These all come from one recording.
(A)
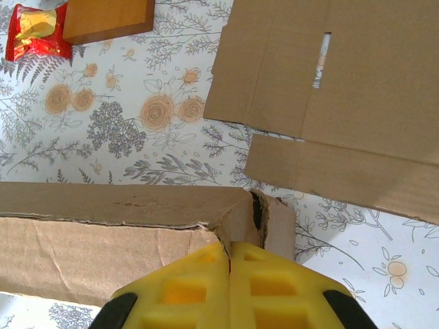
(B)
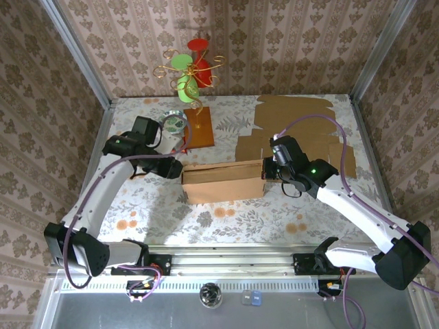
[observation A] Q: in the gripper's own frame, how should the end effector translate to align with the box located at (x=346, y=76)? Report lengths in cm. 11.2 to the right / 1.2 up
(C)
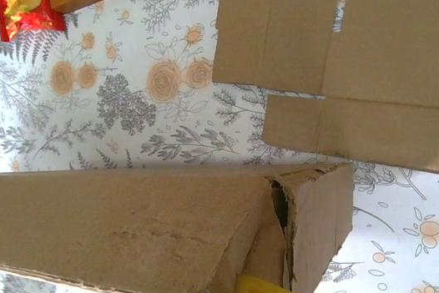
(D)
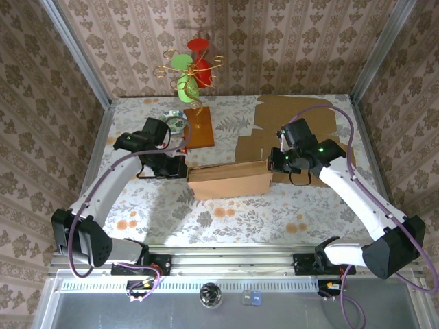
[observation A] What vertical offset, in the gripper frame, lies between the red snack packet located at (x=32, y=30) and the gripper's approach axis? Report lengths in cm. 4.4 up
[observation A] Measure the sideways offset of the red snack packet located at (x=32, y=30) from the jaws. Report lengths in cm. 25.2 to the left
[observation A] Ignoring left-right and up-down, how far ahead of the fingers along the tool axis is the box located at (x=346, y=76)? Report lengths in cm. 20.7
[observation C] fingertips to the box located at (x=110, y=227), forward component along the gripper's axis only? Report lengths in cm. 1.4
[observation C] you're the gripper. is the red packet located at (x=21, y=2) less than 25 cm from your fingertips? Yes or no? No
